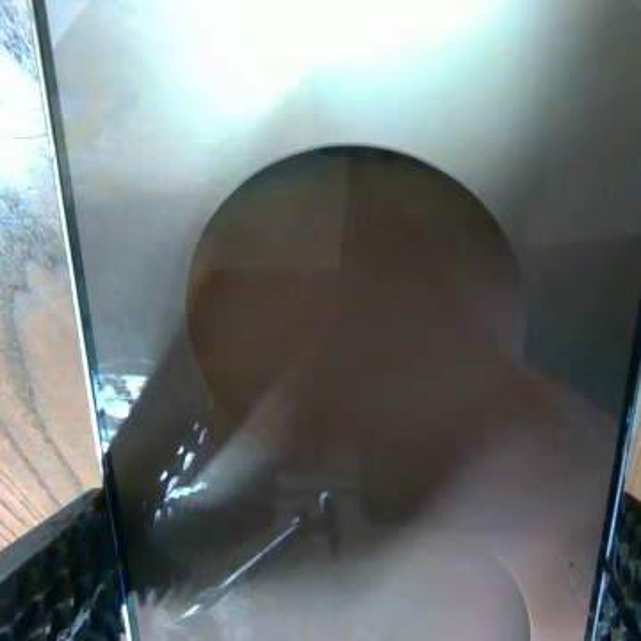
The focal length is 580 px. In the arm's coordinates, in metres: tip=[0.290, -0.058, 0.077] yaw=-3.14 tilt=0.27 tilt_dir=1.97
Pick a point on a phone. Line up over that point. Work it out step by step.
Phone: pixel (367, 175)
Where the gripper would land: (369, 525)
Gap right in the image: about 0.002 m
Gap up in the image: about 0.050 m
Image right, in the arm's axes = (cos(yaw), sin(yaw)) = (cos(-3.14), sin(-3.14)) = (-1.000, -0.002)
Image up, in the arm's axes = (-sin(yaw), cos(yaw)) = (0.002, -1.000)
Move = gap right * image right + gap up * image up = 0.002 * (-1.000, -0.002) + 0.050 * (0.002, -1.000) = (-0.002, -0.050) m
New position = tip + move = (0.290, -0.058) + (-0.002, -0.050) = (0.288, -0.108) m
Length of the move = sqrt((-0.002)^2 + (-0.050)^2) = 0.050 m
Lined up before the move (within 0.02 m)? 0.050 >= 0.02, so no
